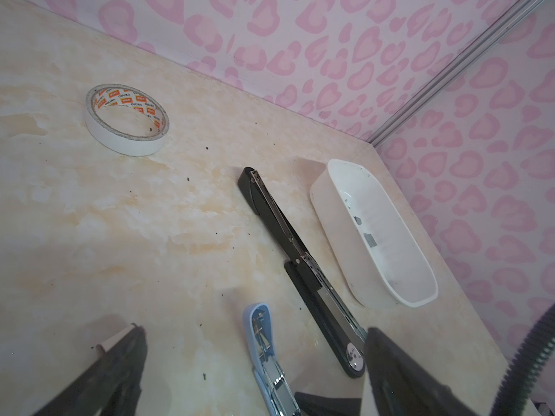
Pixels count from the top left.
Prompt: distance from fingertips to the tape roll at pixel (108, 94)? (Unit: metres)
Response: Approximately 0.323m

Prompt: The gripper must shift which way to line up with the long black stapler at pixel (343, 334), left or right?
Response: Right

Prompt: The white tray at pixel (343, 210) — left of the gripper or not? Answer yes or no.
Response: No

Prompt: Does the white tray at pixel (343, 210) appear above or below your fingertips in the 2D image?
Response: Above

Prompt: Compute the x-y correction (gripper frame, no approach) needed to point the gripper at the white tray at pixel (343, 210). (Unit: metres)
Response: Right: 0.145m, then down: 0.078m

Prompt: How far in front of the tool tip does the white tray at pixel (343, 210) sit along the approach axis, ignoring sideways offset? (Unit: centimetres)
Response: Approximately 25.8cm

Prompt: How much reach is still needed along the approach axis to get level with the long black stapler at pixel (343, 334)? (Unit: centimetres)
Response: Approximately 13.4cm

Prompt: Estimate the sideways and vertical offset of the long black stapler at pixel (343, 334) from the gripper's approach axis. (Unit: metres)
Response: Right: 0.118m, then down: 0.179m

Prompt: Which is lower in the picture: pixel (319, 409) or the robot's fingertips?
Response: Pixel (319, 409)

